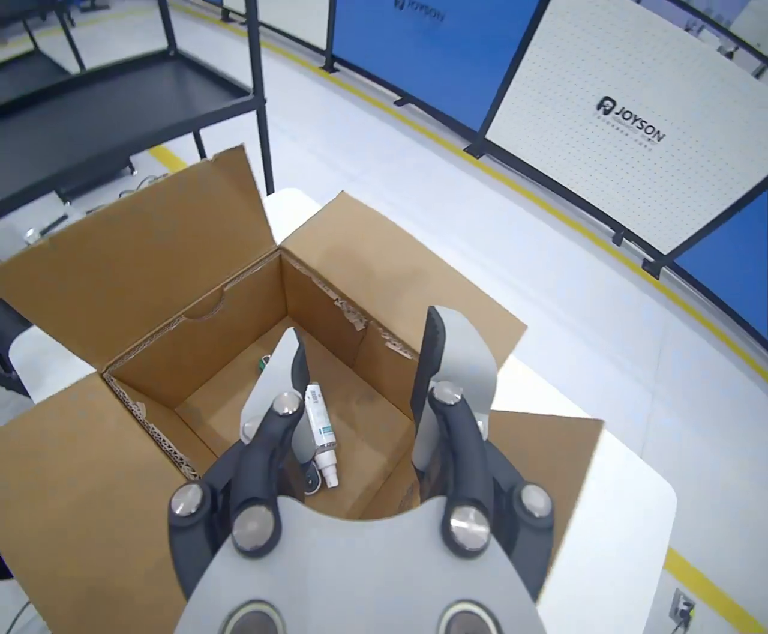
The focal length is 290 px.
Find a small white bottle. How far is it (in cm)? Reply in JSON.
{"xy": [318, 416], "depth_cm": 37.9}
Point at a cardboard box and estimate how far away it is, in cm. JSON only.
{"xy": [171, 289], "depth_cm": 28.9}
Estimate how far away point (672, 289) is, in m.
1.797
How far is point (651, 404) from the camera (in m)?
1.333
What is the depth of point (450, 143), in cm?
212.9
